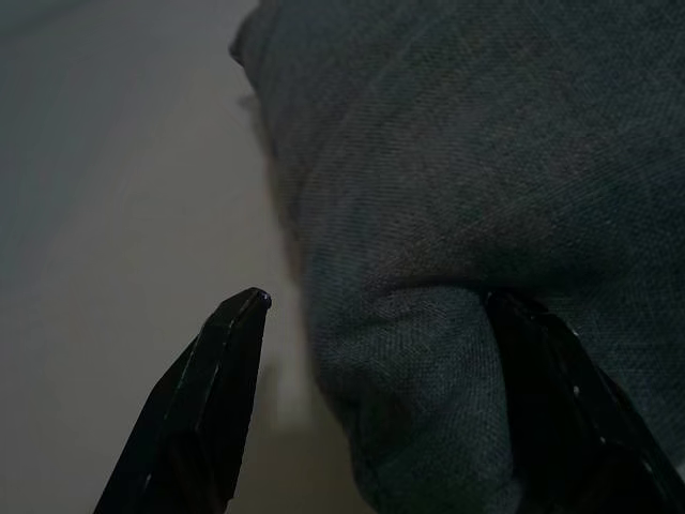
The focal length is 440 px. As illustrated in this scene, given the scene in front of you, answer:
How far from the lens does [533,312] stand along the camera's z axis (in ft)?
0.287

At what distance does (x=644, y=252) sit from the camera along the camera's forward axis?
8.2 cm

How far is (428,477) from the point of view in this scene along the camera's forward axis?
84mm

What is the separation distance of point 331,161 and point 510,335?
0.065 meters

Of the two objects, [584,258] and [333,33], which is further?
[333,33]

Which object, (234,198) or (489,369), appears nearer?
(489,369)

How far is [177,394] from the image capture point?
0.073 meters

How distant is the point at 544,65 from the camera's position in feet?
0.293

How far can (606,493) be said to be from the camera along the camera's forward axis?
68mm

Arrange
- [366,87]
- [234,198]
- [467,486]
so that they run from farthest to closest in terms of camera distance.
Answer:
1. [234,198]
2. [366,87]
3. [467,486]

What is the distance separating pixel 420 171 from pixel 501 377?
47mm

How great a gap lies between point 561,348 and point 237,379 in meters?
0.064

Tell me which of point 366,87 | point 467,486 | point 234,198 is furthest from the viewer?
point 234,198

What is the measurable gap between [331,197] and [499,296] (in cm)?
4.9

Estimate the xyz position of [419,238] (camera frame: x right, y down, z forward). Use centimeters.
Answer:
(1.5, -0.4, 9.2)

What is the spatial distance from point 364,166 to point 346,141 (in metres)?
0.013

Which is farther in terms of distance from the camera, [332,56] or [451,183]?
[332,56]

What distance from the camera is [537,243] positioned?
0.085m

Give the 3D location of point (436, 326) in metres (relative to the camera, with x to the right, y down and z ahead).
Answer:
(0.018, 0.014, 0.089)

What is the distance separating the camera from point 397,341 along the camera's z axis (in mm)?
89

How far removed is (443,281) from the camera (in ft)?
0.305

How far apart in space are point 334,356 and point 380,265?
0.023 metres

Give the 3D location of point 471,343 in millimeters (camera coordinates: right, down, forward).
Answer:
(26, 18, 91)
